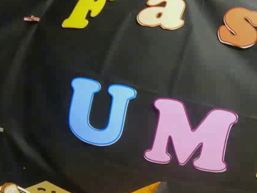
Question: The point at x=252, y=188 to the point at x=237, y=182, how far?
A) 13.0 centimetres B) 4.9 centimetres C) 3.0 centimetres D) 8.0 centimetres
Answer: D

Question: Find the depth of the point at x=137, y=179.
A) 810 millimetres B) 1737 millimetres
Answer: A

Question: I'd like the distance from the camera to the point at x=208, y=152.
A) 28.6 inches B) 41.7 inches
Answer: A

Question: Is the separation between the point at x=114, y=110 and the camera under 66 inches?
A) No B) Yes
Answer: B

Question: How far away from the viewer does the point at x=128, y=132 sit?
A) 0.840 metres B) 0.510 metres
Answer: A

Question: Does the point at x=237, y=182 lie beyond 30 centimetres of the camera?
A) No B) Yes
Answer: B

